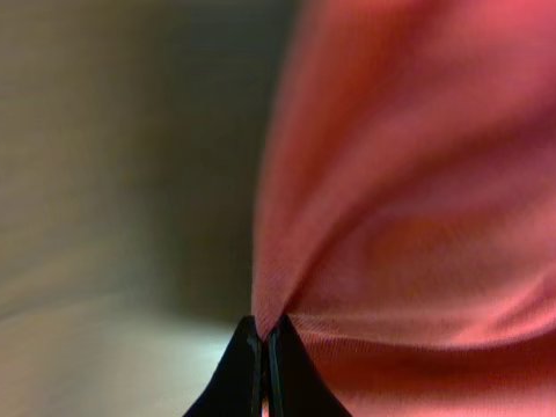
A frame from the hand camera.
I want to know how far pixel (134, 248) is from the camera.
Answer:
About 106 millimeters.
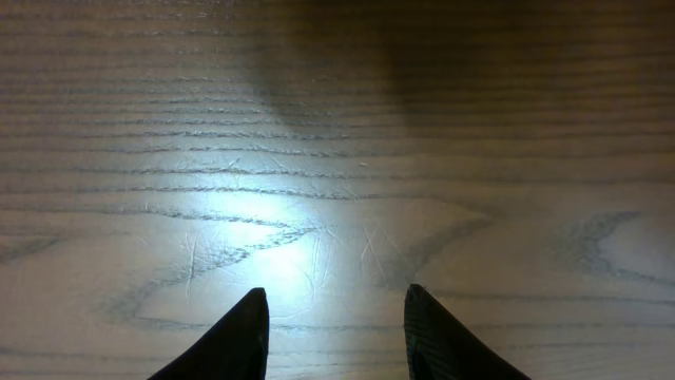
I want to know how far pixel (273, 201) is from the camera.
Answer:
About 151 millimeters.
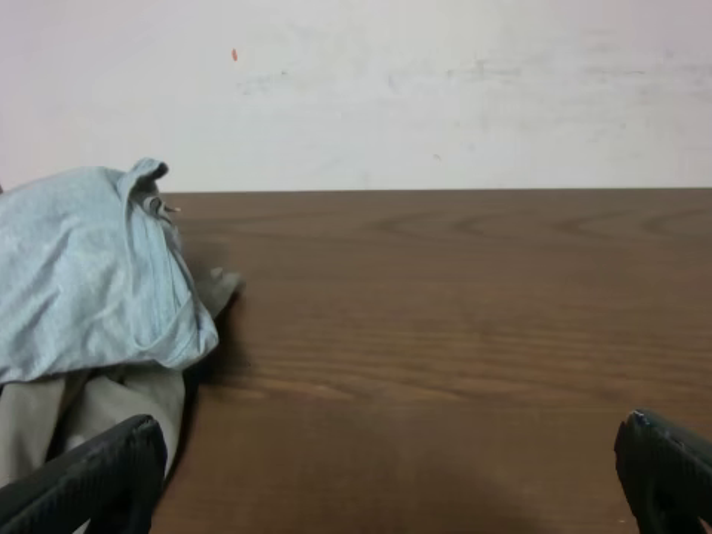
I want to know how far pixel (610, 426) is from the camera.
Answer:
About 286 millimeters.
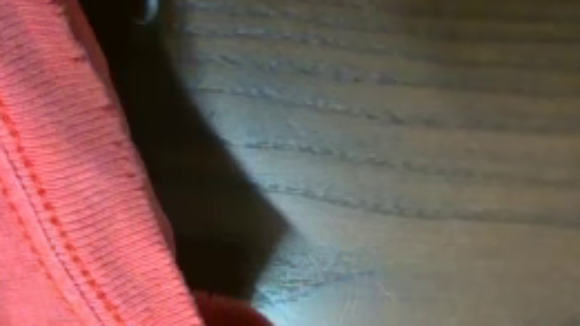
I want to know how far pixel (105, 178) is from the camera.
Answer:
About 125 millimeters.
